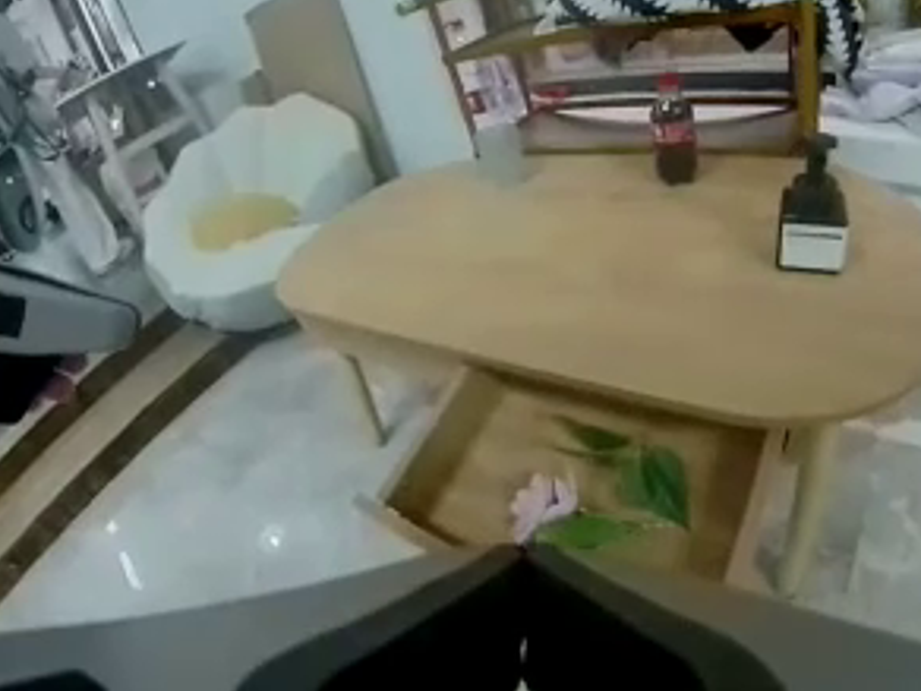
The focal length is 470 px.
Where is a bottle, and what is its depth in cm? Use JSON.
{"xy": [676, 149], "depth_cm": 63.3}
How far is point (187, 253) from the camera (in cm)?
138.8
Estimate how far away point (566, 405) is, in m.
0.545
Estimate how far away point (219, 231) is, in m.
1.454
